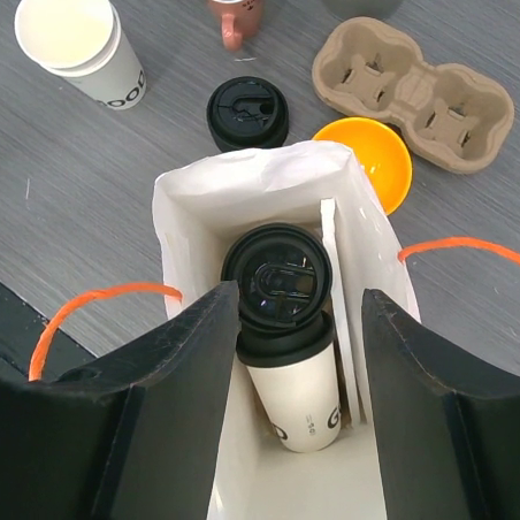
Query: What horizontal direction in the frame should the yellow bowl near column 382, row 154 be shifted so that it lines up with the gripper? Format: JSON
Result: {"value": "left"}
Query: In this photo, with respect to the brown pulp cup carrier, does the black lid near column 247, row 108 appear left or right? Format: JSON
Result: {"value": "left"}
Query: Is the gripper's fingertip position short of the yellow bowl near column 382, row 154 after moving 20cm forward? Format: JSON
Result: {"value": true}
